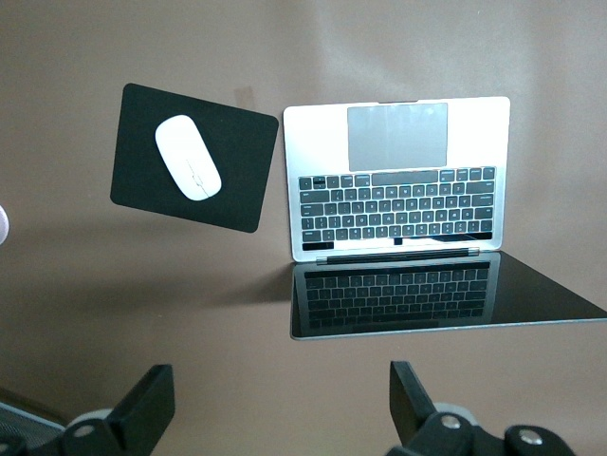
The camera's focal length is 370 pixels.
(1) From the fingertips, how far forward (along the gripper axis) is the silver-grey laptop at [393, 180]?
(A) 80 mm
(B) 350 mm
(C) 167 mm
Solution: (B)
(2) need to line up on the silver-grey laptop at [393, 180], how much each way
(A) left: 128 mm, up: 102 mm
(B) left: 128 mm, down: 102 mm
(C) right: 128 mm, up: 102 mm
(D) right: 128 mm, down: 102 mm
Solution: (C)
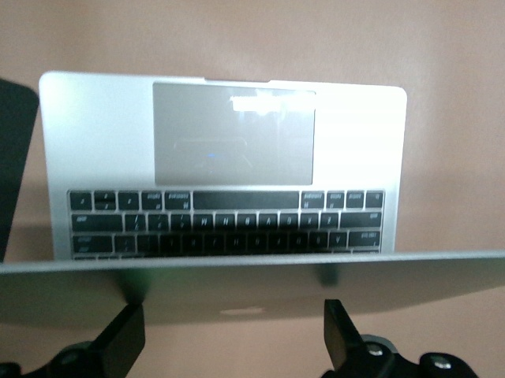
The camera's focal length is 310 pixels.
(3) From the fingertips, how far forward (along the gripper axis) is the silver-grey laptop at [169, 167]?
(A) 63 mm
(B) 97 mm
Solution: (B)
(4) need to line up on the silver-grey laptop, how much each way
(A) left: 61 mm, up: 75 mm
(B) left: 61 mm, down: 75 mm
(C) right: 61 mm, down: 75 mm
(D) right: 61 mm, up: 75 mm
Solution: (A)
